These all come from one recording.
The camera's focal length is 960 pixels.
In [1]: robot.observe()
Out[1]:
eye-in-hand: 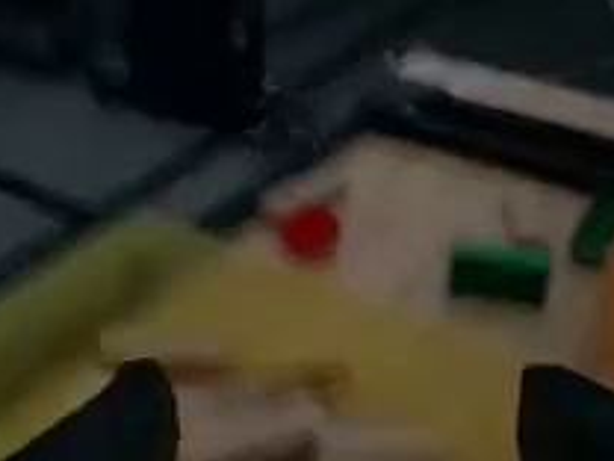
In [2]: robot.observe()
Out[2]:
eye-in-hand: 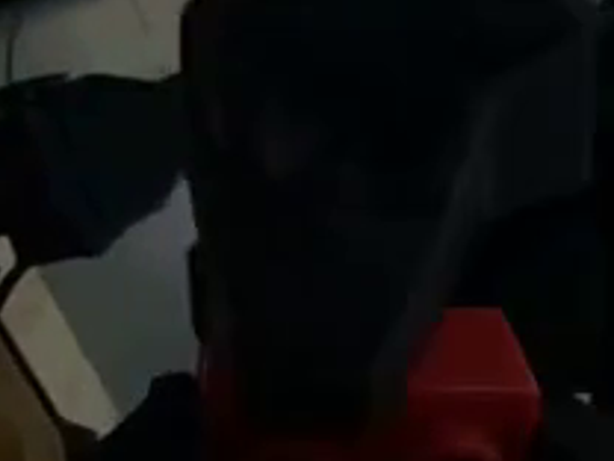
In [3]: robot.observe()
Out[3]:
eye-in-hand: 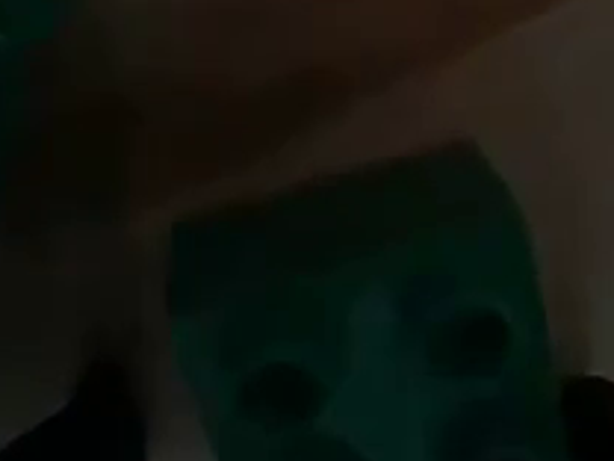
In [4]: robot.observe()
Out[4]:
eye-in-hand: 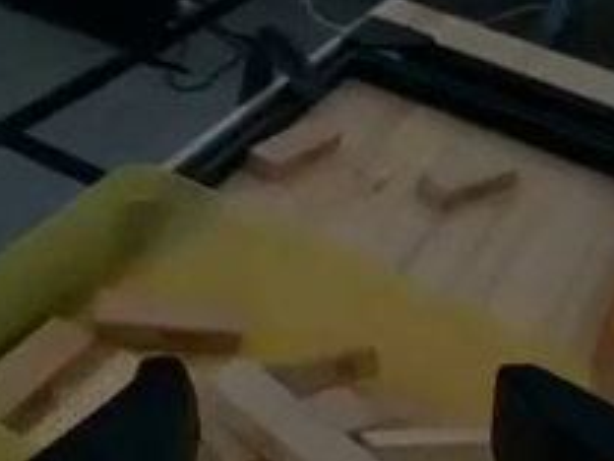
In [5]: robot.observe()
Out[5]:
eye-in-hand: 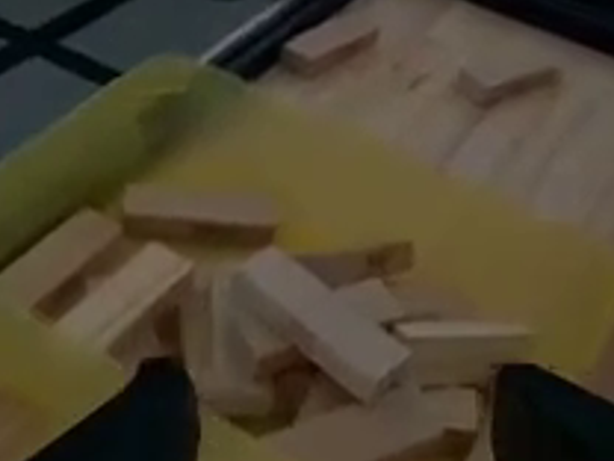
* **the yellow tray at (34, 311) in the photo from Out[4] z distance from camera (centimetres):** 46
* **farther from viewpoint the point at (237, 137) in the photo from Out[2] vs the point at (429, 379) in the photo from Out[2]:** point at (237, 137) in the photo from Out[2]
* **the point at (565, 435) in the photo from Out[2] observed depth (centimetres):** 9
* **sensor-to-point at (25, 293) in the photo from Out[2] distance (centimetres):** 67
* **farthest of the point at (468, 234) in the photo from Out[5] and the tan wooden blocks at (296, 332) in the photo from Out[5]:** point at (468, 234) in the photo from Out[5]
